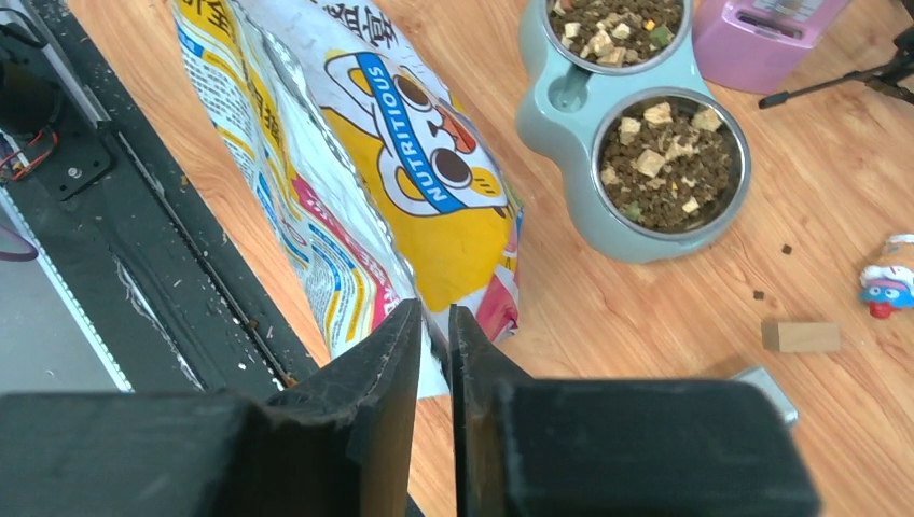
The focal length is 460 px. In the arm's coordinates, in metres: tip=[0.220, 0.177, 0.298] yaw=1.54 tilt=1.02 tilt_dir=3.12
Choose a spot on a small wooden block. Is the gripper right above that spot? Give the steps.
Small wooden block: at (788, 336)
Going straight down, the gripper lands at: (455, 319)
Error right in the image ≈ 0.285 m
Error up in the image ≈ -0.018 m
Image right, in the arm's axes = (cos(yaw), sin(yaw)) = (cos(1.54), sin(1.54)) = (0.031, 1.000)
Image up, in the arm's axes = (-sin(yaw), cos(yaw)) = (-1.000, 0.031)
Move = error right × image right + error up × image up = 0.285 × (0.031, 1.000) + (-0.018) × (-1.000, 0.031) = (0.027, 0.284) m
New position = tip + move = (0.220, 0.177) + (0.027, 0.284) = (0.247, 0.461) m
Distance to move = √(0.027² + 0.284²) = 0.285 m
Lined up (within 0.02 m)? 0.285 ≥ 0.02, so no
